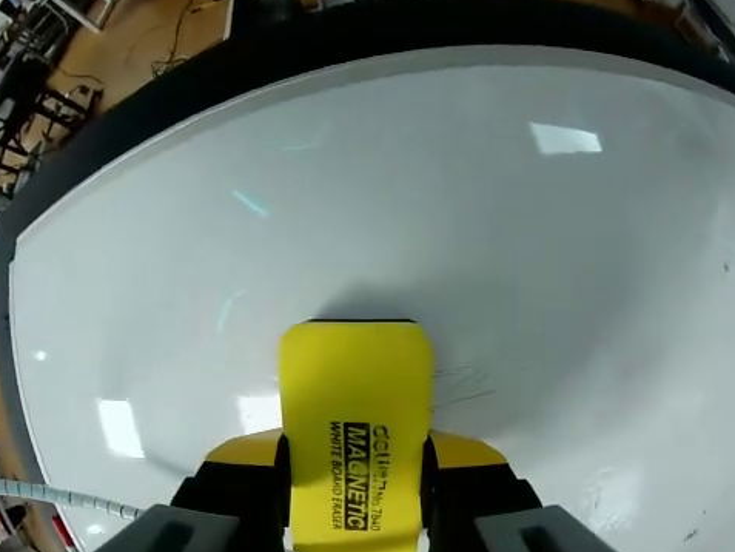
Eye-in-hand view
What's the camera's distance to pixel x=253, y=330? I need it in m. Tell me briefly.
That's 0.130 m.
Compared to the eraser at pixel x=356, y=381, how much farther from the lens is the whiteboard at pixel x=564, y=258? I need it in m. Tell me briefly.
That's about 0.025 m.
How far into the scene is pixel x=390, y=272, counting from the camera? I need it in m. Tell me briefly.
The camera is 0.125 m from pixel x=390, y=272.
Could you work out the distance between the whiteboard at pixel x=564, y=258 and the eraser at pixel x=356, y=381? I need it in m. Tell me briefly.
Somewhere around 0.096 m.
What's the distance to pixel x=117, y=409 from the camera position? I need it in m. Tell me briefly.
About 0.138 m from the camera.
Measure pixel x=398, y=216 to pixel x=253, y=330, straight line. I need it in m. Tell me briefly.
Best guess: 0.076 m.
